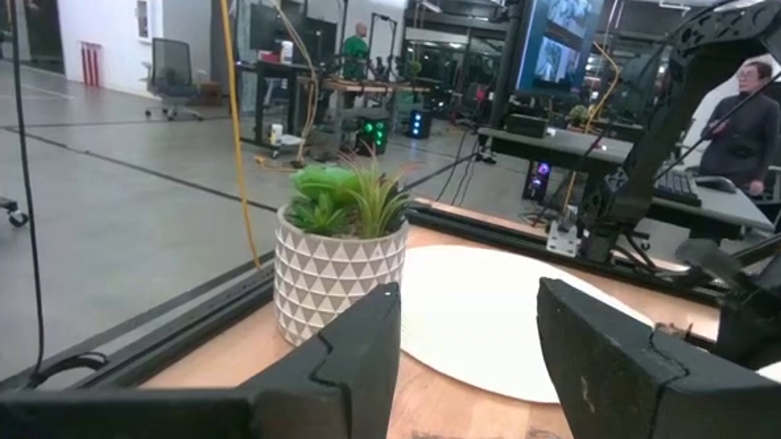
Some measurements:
1. Sideways distance, fingertips to the potted plant located at x=341, y=234 in metres? No need to be exact.
left by 0.09
2. Forward distance along the tool axis, fingertips to the potted plant located at x=341, y=234 in metres? No need to be exact. Digits only.
0.28
